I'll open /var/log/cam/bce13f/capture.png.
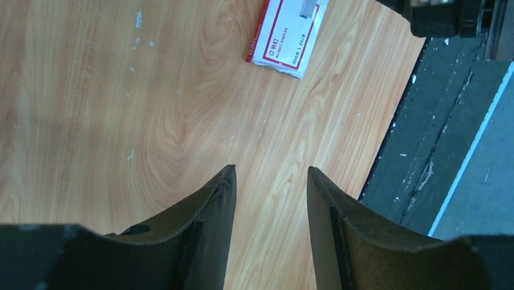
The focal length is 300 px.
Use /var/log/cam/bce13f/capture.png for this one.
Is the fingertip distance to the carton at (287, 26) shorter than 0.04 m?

no

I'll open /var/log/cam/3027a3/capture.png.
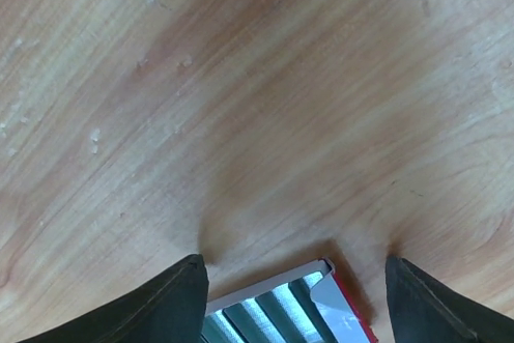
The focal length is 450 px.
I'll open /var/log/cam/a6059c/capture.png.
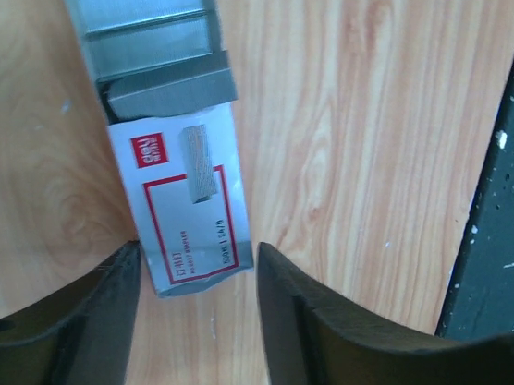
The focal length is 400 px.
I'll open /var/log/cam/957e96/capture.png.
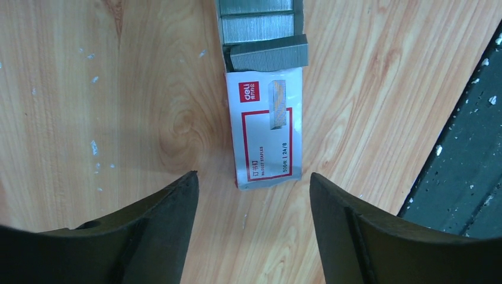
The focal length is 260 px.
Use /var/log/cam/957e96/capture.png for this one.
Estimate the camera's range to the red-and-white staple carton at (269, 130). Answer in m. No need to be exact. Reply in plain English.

Roughly 0.14 m.

